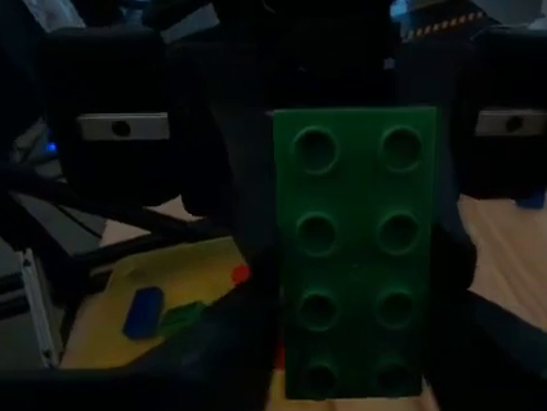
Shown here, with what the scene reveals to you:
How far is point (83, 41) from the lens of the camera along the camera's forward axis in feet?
0.427

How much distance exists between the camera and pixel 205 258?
55.5 cm

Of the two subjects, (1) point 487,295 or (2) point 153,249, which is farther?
(2) point 153,249

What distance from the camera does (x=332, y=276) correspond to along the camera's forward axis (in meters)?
0.089

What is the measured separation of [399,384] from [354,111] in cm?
6.2

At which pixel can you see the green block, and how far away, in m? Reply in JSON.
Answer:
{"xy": [355, 249], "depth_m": 0.087}

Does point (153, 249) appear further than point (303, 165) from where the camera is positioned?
Yes

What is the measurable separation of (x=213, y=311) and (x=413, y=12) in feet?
11.894

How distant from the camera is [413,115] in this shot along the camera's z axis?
8.1 cm

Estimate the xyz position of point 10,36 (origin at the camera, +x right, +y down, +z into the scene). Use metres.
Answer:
(-2.092, -1.350, 3.528)

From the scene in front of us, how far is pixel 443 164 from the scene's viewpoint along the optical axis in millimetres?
96

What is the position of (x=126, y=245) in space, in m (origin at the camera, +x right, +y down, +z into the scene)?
(-0.217, 0.059, 0.641)

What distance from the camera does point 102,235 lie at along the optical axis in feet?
2.321

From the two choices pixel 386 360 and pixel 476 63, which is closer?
pixel 386 360

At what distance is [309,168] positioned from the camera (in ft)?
0.281

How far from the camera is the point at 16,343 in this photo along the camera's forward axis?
0.597 meters

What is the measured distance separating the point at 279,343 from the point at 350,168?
43 mm

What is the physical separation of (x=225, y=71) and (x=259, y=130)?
2.7 cm
